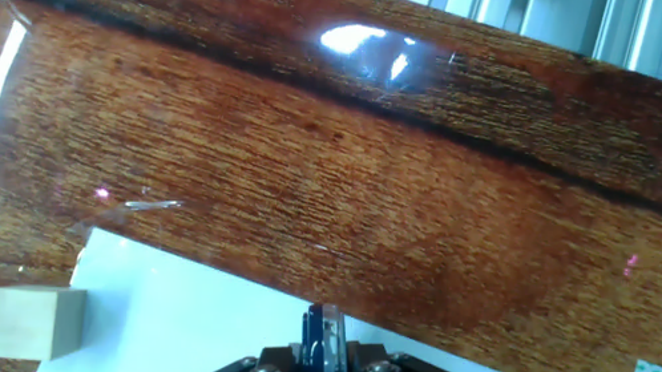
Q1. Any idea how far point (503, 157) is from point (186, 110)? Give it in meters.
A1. About 0.160 meters, straight-line.

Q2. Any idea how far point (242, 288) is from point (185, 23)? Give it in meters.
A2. About 0.139 meters, straight-line.

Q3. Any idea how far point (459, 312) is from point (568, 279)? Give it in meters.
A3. About 0.055 meters, straight-line.

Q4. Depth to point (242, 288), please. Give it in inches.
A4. It's about 11.5 inches away.

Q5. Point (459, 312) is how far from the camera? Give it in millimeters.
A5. Estimated at 288 millimeters.

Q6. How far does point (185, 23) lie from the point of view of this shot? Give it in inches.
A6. I'd estimate 12.2 inches.

